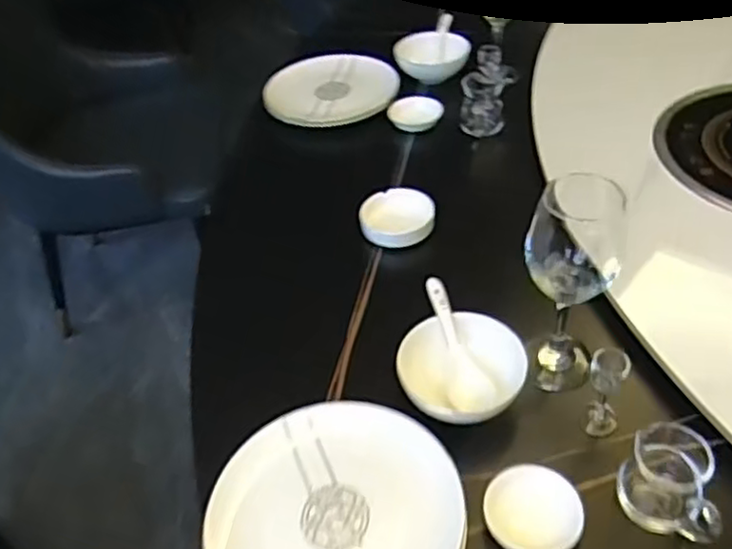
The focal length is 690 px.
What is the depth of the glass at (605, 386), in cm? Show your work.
Opposite edges: (612, 347), (604, 437)
True size ≈ 7.8 cm
Size in pixels = √((612 - 604)² + (437 - 347)²) = 90 px
Distance = focal length × true size / size in pixels = 690 × 7.8 / 90 = 59.8 cm
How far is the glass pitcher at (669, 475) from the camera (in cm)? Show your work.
Opposite edges: (669, 422), (669, 534)
True size ≈ 8.5 cm
Size in pixels = 534 - 422 = 112 px
Distance = focal length × true size / size in pixels = 690 × 8.5 / 112 = 52.4 cm
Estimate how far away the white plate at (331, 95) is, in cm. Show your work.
Opposite edges: (262, 98), (400, 83)
True size ≈ 21.2 cm
Size in pixels = √((400 - 262)² + (98 - 83)²) = 139 px
Distance = focal length × true size / size in pixels = 690 × 21.2 / 139 = 105.2 cm
